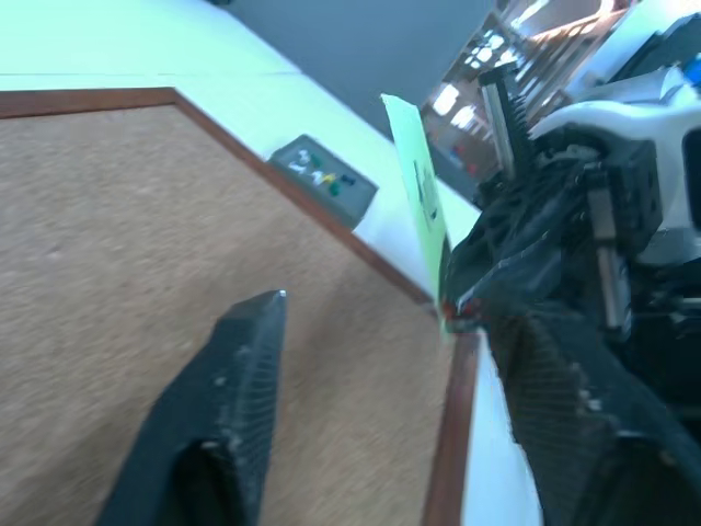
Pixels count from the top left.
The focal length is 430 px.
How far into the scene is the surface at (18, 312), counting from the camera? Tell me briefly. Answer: Looking through the camera, the surface at (18, 312) is about 5.5 inches away.
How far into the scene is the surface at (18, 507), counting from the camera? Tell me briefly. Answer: Looking through the camera, the surface at (18, 507) is about 4.2 inches away.
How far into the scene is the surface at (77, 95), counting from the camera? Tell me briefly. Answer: Looking through the camera, the surface at (77, 95) is about 9.5 inches away.
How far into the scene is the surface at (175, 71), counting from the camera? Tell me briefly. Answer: Looking through the camera, the surface at (175, 71) is about 14.6 inches away.
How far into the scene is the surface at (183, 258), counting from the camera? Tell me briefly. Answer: Looking through the camera, the surface at (183, 258) is about 7.9 inches away.
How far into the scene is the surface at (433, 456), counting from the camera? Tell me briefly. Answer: Looking through the camera, the surface at (433, 456) is about 7.9 inches away.
